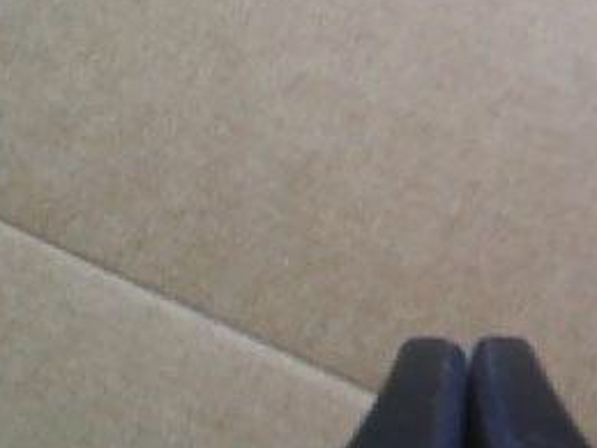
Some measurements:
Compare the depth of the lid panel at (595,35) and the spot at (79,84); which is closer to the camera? The lid panel at (595,35).
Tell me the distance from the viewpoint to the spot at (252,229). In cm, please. Approximately 27.7 centimeters.
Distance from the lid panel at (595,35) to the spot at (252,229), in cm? Approximately 9.3 centimeters.
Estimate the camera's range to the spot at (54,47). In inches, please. Approximately 11.6 inches.
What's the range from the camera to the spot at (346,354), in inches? Approximately 10.6 inches.
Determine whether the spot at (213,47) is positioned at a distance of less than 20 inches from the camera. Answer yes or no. Yes.
